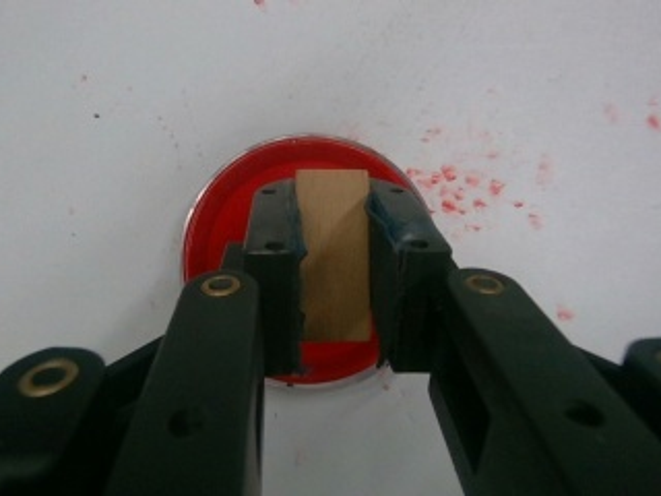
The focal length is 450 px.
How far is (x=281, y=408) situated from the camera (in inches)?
5.63

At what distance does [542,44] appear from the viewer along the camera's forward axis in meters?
0.164

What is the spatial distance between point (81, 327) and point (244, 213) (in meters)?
0.069

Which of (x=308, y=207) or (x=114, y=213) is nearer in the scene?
(x=308, y=207)

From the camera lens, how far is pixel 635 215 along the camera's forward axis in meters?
0.154

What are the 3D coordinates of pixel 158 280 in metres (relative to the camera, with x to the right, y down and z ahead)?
(-0.059, 0.011, 0.150)

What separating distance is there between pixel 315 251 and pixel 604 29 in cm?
14.3

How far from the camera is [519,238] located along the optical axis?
153 millimetres

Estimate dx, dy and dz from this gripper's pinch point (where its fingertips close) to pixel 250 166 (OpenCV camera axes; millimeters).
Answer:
(-24, -22, 34)

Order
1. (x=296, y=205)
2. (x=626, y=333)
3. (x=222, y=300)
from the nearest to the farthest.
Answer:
(x=222, y=300) < (x=296, y=205) < (x=626, y=333)

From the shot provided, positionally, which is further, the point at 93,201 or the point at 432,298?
the point at 93,201

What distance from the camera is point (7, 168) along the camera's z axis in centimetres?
15.8

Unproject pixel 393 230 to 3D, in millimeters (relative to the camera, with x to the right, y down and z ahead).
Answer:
(12, -3, 89)

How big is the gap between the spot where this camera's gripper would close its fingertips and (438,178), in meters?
0.065

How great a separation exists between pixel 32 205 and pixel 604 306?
0.199 metres

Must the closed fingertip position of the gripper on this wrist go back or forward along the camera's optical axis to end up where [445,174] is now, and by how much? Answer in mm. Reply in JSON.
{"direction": "forward", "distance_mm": 49}

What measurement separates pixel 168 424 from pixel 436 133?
136mm

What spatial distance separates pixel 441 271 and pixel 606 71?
12.9 cm

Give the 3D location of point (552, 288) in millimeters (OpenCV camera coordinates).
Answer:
(72, 13, 150)

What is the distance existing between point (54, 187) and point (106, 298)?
46mm

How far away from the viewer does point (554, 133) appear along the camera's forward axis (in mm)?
159

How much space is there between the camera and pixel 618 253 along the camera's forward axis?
0.152 meters

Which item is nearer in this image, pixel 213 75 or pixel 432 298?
pixel 432 298

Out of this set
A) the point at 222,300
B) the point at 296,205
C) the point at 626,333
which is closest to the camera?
the point at 222,300

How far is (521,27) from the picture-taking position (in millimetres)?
165

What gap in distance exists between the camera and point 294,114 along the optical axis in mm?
160

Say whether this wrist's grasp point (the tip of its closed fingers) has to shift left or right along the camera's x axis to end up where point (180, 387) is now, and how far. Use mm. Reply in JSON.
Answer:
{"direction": "left", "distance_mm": 18}
